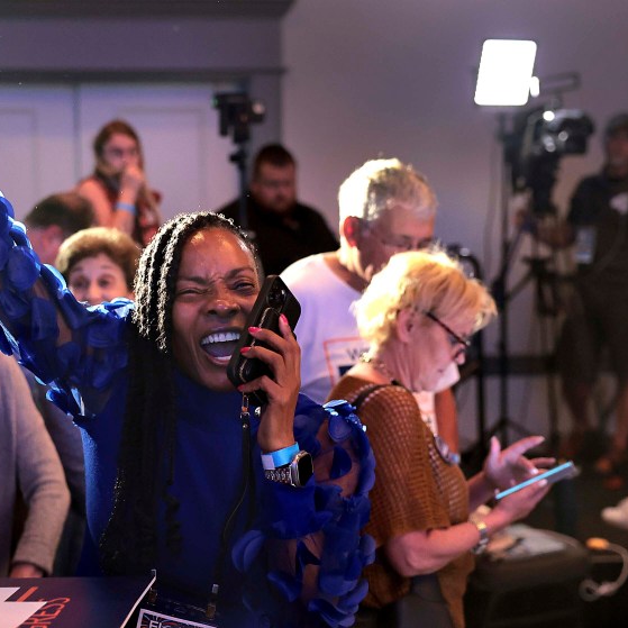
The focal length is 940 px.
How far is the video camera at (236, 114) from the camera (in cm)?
364.3
